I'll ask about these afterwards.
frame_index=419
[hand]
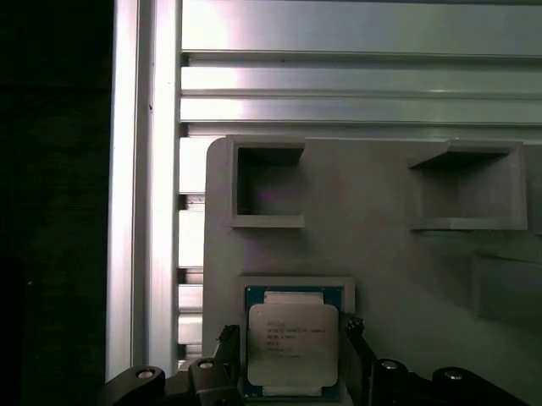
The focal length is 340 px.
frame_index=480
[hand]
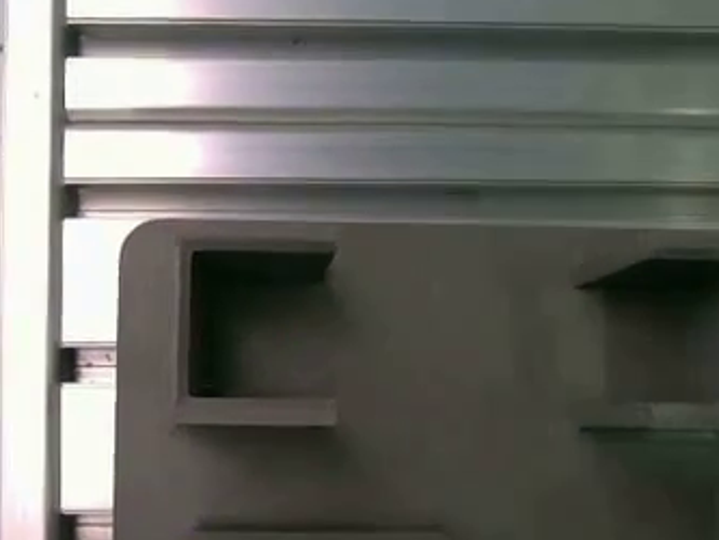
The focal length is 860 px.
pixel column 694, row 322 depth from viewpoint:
207 millimeters.
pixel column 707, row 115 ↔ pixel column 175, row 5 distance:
136 millimeters.
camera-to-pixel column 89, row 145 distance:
209 millimeters.
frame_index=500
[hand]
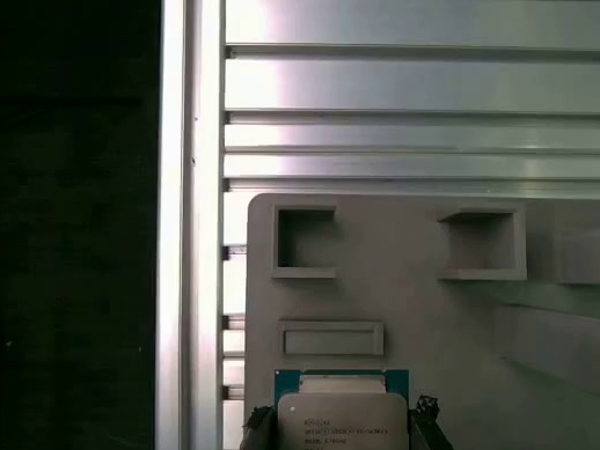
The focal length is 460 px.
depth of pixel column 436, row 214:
261 millimeters.
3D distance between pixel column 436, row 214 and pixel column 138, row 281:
965 millimeters.
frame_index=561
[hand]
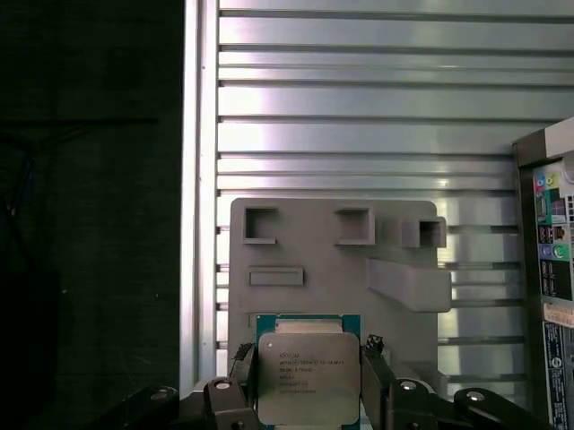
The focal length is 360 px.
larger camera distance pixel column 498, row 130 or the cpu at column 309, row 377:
Pixel column 498, row 130.
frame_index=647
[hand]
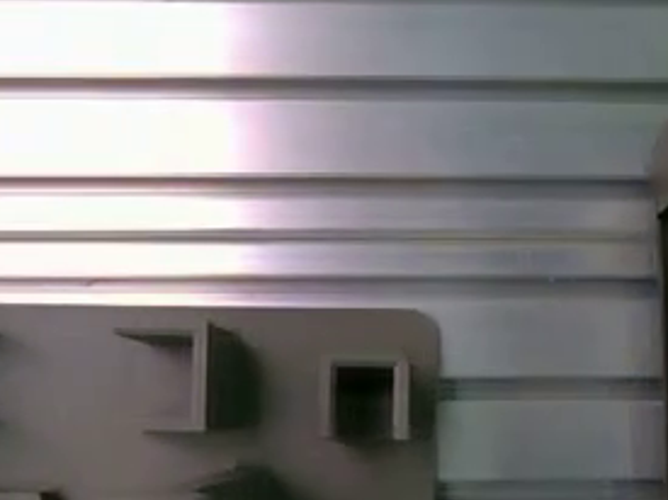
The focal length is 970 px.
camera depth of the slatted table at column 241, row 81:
396 millimeters.
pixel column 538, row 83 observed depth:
383 millimeters.
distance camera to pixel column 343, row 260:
381 millimeters.
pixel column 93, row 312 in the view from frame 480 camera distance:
202 millimeters.
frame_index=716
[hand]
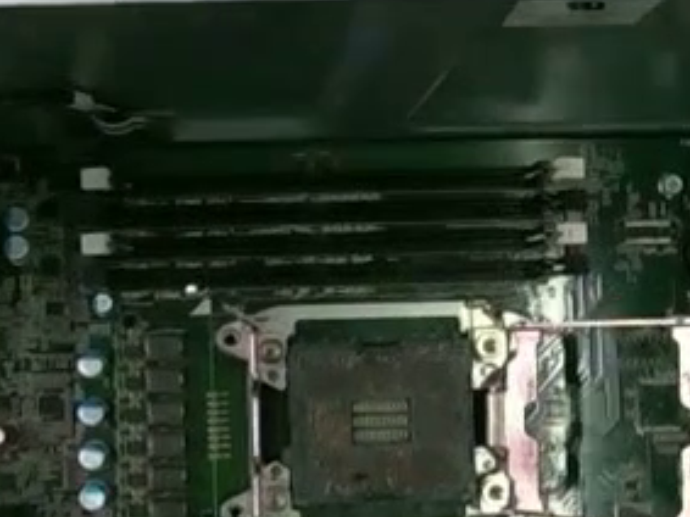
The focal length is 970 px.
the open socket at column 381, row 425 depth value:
313 millimeters.
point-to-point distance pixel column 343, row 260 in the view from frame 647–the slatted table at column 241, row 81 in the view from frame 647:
82 millimeters.
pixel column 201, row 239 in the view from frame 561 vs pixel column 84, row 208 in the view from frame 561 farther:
Pixel column 84, row 208 in the view from frame 561.
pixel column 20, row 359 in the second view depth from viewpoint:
198 millimeters.
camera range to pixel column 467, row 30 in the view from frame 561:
393 millimeters.
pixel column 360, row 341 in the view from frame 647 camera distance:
369 millimeters.
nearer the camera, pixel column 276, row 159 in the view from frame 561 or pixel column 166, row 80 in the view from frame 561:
Pixel column 276, row 159 in the view from frame 561.
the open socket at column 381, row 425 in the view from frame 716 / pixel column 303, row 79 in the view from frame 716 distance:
118 millimeters.
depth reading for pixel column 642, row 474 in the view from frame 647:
354 millimeters.
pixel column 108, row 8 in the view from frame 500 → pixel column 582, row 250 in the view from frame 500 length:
1240 millimeters.
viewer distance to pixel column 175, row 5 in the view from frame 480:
216 millimeters.
